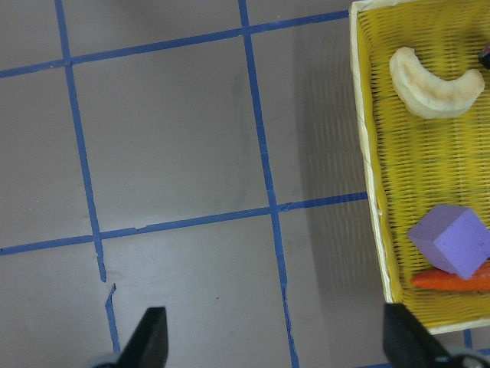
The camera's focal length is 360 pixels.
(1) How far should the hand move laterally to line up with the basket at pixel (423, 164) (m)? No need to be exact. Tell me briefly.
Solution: Approximately 0.21 m to the right.
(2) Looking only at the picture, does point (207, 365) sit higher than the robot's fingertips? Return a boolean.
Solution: False.
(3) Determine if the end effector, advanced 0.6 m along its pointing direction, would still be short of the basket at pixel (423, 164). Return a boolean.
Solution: False
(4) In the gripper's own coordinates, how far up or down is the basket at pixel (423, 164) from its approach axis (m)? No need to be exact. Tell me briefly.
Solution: Roughly 0.05 m up.
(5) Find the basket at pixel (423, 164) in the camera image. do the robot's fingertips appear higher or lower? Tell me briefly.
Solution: In the camera image, the robot's fingertips appear lower than the basket at pixel (423, 164).
